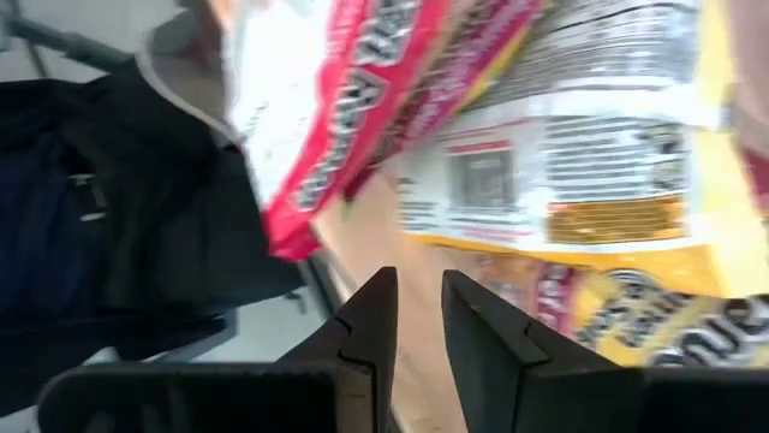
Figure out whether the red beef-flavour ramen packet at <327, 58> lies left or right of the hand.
Left
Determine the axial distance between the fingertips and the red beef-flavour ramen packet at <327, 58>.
6 mm
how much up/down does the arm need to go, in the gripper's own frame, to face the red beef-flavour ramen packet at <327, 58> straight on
59 mm up
